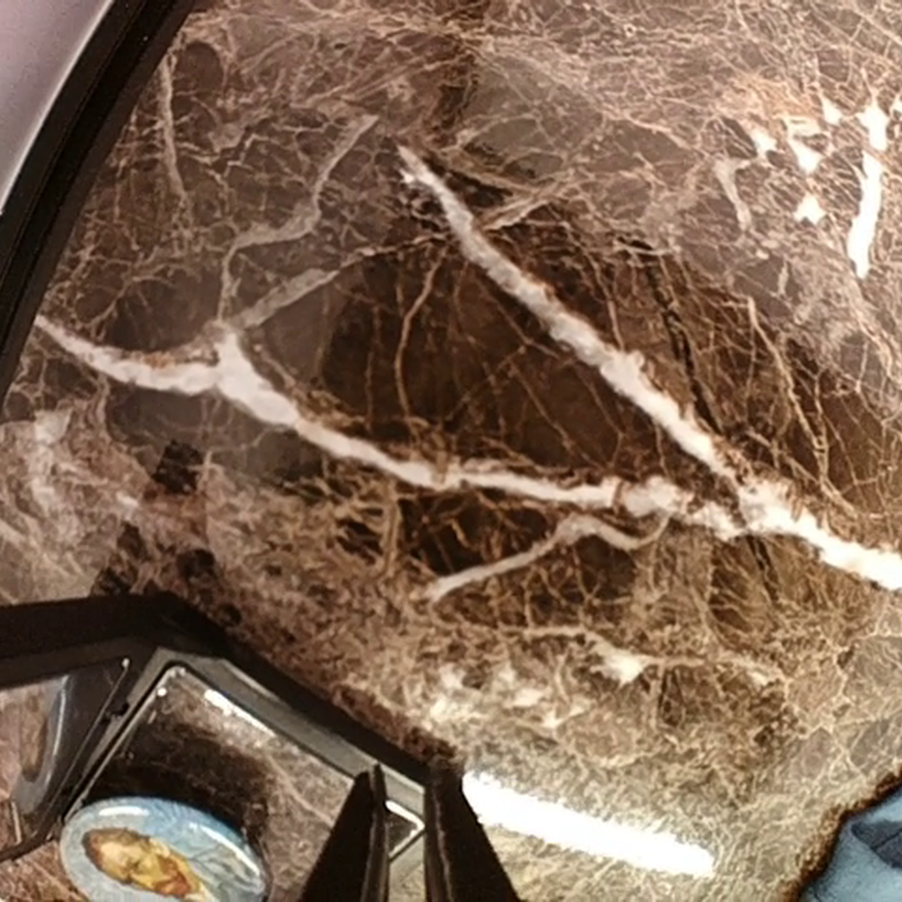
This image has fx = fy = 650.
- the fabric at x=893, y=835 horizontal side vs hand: Right
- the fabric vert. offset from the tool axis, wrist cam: Down by 2 inches
